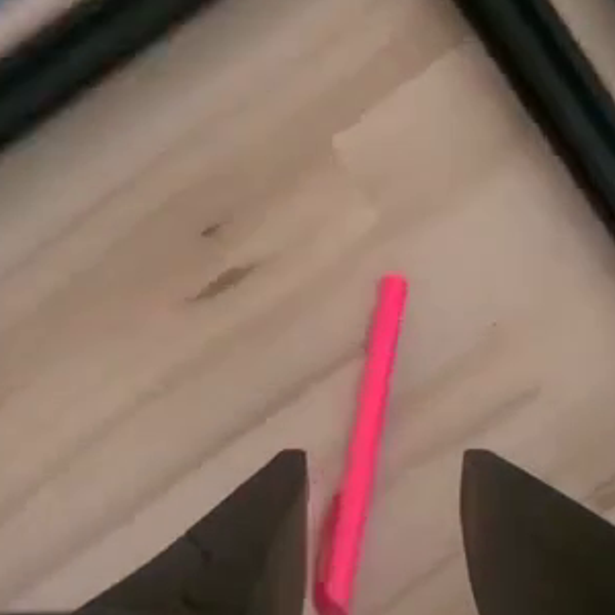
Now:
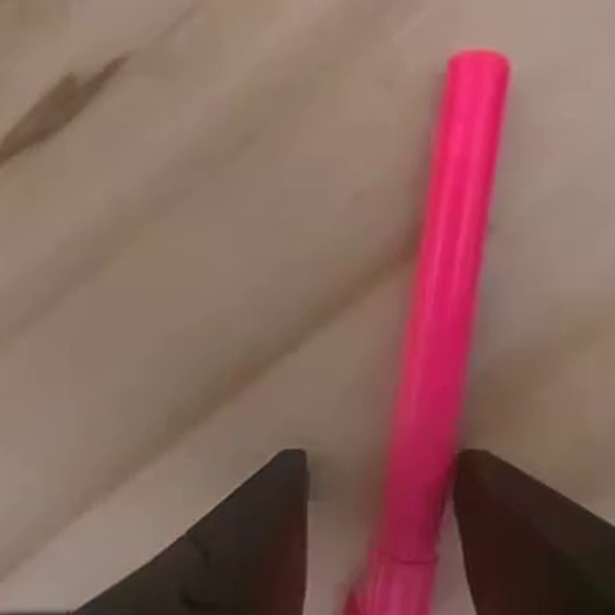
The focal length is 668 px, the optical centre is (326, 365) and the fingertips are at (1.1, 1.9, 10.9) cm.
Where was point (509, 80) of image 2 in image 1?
[407, 288]
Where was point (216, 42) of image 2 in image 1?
[294, 261]
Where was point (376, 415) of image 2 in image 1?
[343, 422]
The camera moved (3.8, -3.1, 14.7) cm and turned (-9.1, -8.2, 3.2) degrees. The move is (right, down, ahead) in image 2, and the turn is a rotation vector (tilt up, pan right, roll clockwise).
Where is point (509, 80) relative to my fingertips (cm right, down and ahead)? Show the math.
Match in image 1: (407, 288)
Lens distortion: small
With the camera's turn undone = (407, 288) rotated by (9.1, 8.2, -3.2) degrees = (503, 166)
Parallax in y = 166 - 80 = 86 px
Pixels from centre = 166 - 365 = -199 px
Depth = (focal length * move down - pixels from centre * move ahead) / parallax = (668 * (-3.1) - (-199) * 14.7) / 86 = (-2070.8 - (-2925.3)) / 86 = 854.5 / 86 = 9.9 cm
Right of the camera = (x - centre x) * depth / focal length = (509 - 326) * 9.9 / 668 = 2.7 cm
Down from the camera = (y - centre y) * depth / focal length = (80 - 365) * 9.9 / 668 = -4.2 cm
Offset = (right, down, depth) - fingertips = (2.7, -4.2, 9.9) - (1.1, 1.9, 10.9) = (1.6, -6.1, -1.0) cm
Is that point where the fingertips would close? no
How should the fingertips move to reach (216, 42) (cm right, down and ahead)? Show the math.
Match in image 1: (294, 261)
Lens distortion: small
With the camera's turn undone = (294, 261) rotated by (9.1, 8.2, -3.2) degrees = (382, 147)
Parallax in x = 382 - 216 = 166 px
Pixels from centre = 382 - 326 = 56 px
Depth = (focal length * move right - pixels from centre * move ahead) / parallax = (668 * 3.8 - 56 * 14.7) / 166 = (2538.4 - 823.2) / 166 = 1715.2 / 166 = 10.3 cm
Right of the camera = (x - centre x) * depth / focal length = (216 - 326) * 10.3 / 668 = -1.7 cm
Down from the camera = (y - centre y) * depth / focal length = (42 - 365) * 10.3 / 668 = -5.0 cm
Offset = (right, down, depth) - fingertips = (-1.7, -5.0, 10.3) - (1.1, 1.9, 10.9) = (-2.8, -6.9, -0.6) cm
Is that point where the fingertips would close? no
